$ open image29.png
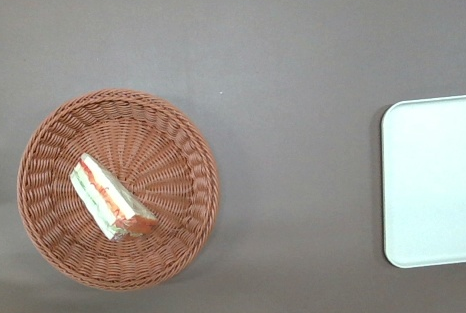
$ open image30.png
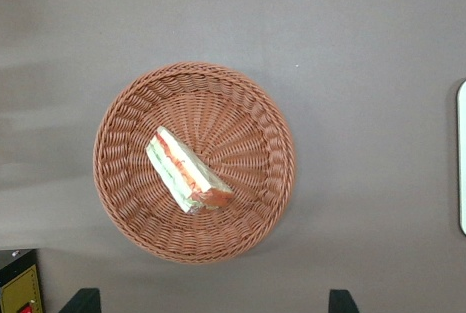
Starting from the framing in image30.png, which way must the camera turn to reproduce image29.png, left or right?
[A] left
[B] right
B
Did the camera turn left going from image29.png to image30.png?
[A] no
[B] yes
B
